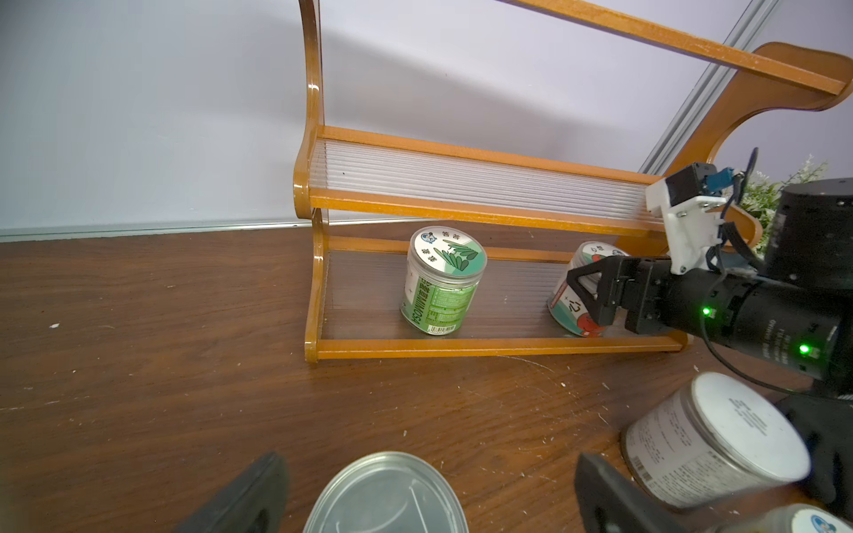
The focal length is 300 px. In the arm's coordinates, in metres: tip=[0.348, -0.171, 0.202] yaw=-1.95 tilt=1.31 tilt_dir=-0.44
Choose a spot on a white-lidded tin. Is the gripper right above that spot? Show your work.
White-lidded tin: at (715, 445)
Spot straight below the gripper: (397, 517)
Error right in the picture ≈ 0.247 m
Error up in the picture ≈ 0.059 m
Picture right, in the arm's axes = (cos(yaw), sin(yaw)) = (cos(-1.95), sin(-1.95)) = (-0.370, -0.929)
Picture up, in the arm's axes = (-sin(yaw), cos(yaw)) = (0.929, -0.370)
Move = error right · picture right + error up · picture up = 0.247 · (-0.370, -0.929) + 0.059 · (0.929, -0.370) = (-0.037, -0.251) m
New position = tip + move = (0.348, -0.171) + (-0.037, -0.251) = (0.311, -0.422) m
Length of the move = √((-0.037)² + (-0.251)²) = 0.254 m
Lined up (within 0.02 m)? 0.254 ≥ 0.02, so no
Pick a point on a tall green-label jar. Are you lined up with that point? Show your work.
Tall green-label jar: at (445, 256)
Spot straight below the gripper: (397, 517)
Error right in the picture ≈ 0.037 m
Error up in the picture ≈ 0.211 m
Picture right, in the arm's axes = (cos(yaw), sin(yaw)) = (cos(-1.95), sin(-1.95)) = (-0.370, -0.929)
Picture up, in the arm's axes = (-sin(yaw), cos(yaw)) = (0.929, -0.370)
Move = error right · picture right + error up · picture up = 0.037 · (-0.370, -0.929) + 0.211 · (0.929, -0.370) = (0.182, -0.112) m
New position = tip + move = (0.348, -0.171) + (0.182, -0.112) = (0.530, -0.283) m
Length of the move = √(0.182² + (-0.112)²) = 0.214 m
Lined up (within 0.02 m)? 0.214 ≥ 0.02, so no
